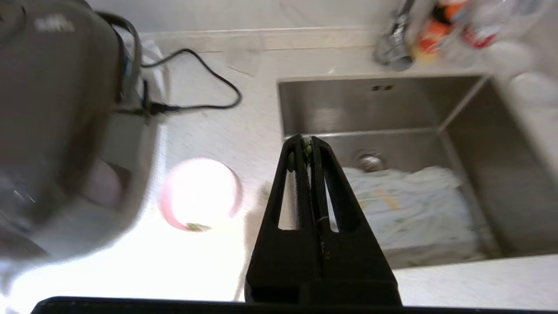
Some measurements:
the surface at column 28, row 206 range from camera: 263 mm.
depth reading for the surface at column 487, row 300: 401 mm.
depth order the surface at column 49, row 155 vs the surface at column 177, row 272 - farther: The surface at column 177, row 272.
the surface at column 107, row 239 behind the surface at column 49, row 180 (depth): 124 mm.
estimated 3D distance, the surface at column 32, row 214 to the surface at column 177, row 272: 209 mm.
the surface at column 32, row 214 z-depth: 263 mm.
